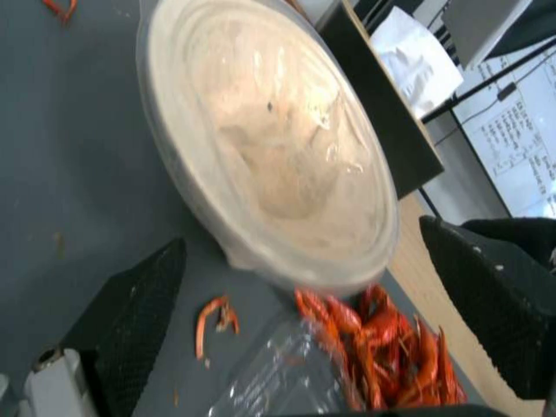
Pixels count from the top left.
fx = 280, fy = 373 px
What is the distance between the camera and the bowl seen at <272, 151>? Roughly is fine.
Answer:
Its depth is about 0.21 meters.
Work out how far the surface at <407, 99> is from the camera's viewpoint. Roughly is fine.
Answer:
Close to 0.40 meters.
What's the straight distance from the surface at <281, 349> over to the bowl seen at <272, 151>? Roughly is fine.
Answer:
Somewhere around 0.10 meters.
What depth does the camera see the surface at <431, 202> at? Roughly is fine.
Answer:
That's 2.66 meters.
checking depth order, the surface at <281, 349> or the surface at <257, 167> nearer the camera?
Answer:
That's the surface at <281, 349>.
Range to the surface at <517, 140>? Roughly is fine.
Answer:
It's 2.07 meters away.
